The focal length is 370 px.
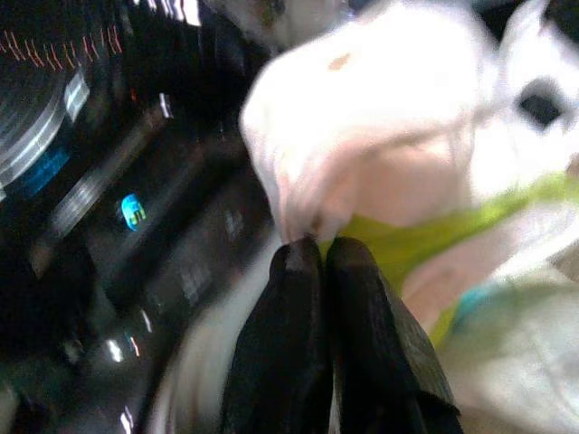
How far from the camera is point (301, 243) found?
8.5 cm

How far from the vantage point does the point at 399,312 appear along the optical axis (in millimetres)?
67

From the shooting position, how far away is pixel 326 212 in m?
0.090

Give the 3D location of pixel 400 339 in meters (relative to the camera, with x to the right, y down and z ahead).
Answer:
(0.018, 0.020, 0.062)

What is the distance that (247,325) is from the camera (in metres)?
0.069

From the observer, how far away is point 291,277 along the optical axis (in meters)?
0.071

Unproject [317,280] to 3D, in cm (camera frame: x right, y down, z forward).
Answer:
(0.5, 1.2, 7.1)

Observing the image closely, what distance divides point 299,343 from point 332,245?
0.103ft

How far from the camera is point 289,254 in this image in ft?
0.261

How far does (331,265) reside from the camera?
0.265 ft

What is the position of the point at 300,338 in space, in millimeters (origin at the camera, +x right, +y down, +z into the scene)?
(1, 20, 61)

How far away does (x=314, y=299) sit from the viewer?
6.6 centimetres

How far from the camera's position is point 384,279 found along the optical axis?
7.3 centimetres
